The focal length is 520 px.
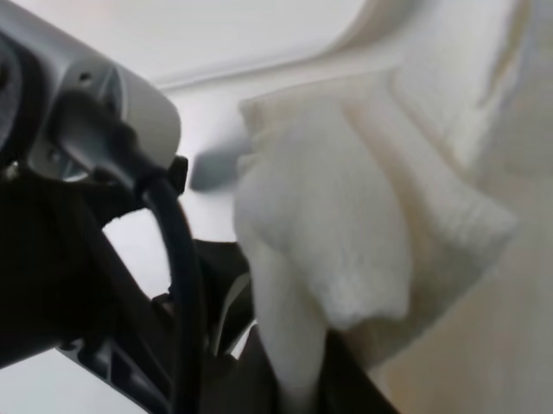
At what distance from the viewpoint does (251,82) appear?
224 millimetres

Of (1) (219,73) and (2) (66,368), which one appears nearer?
(1) (219,73)

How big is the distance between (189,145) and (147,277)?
0.291 feet

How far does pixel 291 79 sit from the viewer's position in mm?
212

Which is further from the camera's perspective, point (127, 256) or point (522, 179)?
point (127, 256)

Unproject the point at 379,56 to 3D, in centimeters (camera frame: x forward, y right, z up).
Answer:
(18.5, 3.5, 5.3)

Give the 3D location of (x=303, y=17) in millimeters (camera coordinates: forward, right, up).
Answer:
(200, 10, 72)

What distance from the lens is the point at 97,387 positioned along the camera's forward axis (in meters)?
0.38

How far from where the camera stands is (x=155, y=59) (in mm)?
258

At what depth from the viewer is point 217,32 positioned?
9.02 inches

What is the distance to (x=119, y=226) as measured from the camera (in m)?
0.31

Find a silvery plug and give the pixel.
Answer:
[96,86]

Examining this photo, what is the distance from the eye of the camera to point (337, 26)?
19.3 centimetres

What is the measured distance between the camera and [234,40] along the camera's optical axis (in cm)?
22.3

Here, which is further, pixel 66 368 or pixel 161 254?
pixel 66 368

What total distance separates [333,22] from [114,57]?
13.6cm

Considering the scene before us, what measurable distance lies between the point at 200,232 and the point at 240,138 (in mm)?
59

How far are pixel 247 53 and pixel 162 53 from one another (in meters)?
0.06
